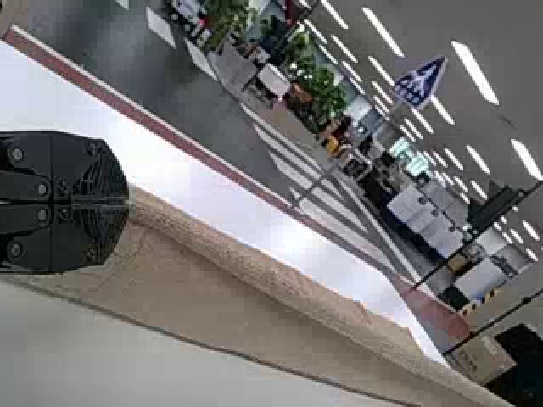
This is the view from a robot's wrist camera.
* **distance camera to the spot at (457, 360):** 4.03 m
* **the spot at (218, 385) camera distance:** 0.32 m
* **straight-line distance the spot at (530, 219) to the spot at (218, 385):** 8.47 m
* **d(the spot at (470, 19), the spot at (518, 373)):** 3.78 m
